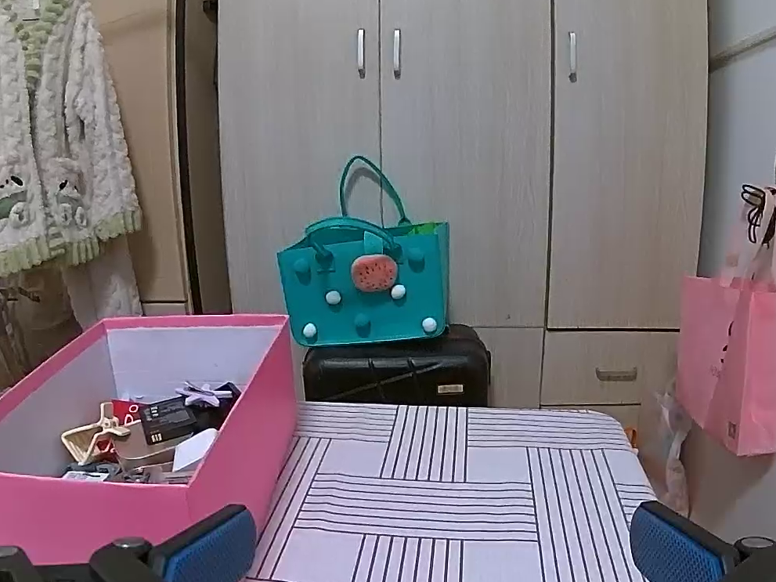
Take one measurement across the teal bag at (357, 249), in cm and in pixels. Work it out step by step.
Real size ≈ 32.0 cm
Edge pixels: (277, 255), (448, 243)
Size in pixels = √((448 - 277)² + (255 - 243)²) = 171 px
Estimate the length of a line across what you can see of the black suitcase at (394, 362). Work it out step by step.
Real size ≈ 35.7 cm
Edge pixels: (304, 360), (489, 366)
Size in pixels = √((489 - 304)² + (366 - 360)²) = 185 px
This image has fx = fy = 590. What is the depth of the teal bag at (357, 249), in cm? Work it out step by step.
Depth = focal length · real size / size in pixels = 590 · 32.0 / 171 = 110.4 cm
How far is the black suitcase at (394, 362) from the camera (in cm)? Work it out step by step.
Depth = focal length · real size / size in pixels = 590 · 35.7 / 185 = 113.9 cm
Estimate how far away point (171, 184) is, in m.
1.274
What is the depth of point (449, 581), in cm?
37.6
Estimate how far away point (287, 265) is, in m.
1.055
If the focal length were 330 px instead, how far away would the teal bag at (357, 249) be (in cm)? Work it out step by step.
Depth = focal length · real size / size in pixels = 330 · 32.0 / 171 = 61.8 cm
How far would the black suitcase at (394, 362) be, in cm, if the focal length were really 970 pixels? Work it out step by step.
Depth = focal length · real size / size in pixels = 970 · 35.7 / 185 = 187.2 cm
